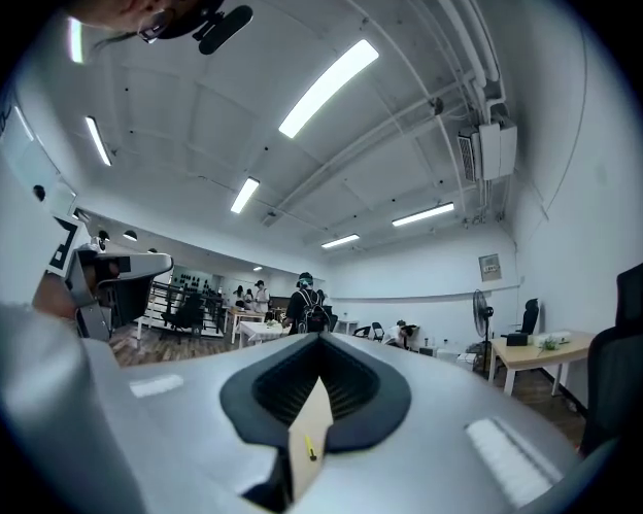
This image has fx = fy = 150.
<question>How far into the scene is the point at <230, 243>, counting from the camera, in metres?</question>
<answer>3.812</answer>
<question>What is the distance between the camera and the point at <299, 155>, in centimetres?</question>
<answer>250.3</answer>
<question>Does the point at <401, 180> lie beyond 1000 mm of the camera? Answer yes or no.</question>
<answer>yes</answer>
